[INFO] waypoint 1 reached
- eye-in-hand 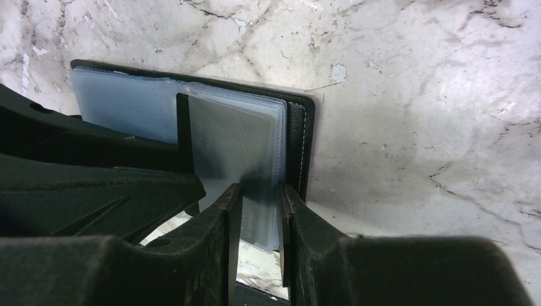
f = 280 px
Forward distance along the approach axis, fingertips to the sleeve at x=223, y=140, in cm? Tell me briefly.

About 1.6cm along the axis.

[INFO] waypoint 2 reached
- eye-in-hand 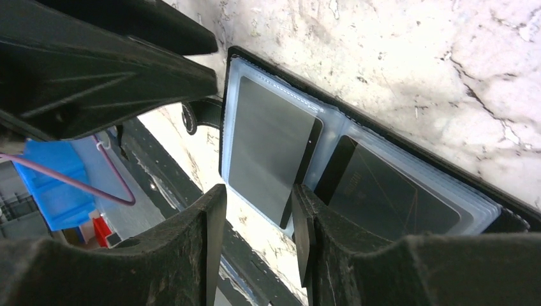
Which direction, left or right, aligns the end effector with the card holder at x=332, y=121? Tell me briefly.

For the card holder at x=332, y=121, it's right.

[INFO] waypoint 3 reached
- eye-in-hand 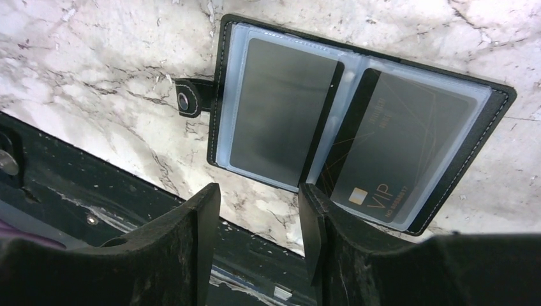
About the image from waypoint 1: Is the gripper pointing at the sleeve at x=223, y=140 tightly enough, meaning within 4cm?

yes

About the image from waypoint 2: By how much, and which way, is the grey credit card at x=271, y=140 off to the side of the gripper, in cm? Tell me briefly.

Looks like 0.6cm right.

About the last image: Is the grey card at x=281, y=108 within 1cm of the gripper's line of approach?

no

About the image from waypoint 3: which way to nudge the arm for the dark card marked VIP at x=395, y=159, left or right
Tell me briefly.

right

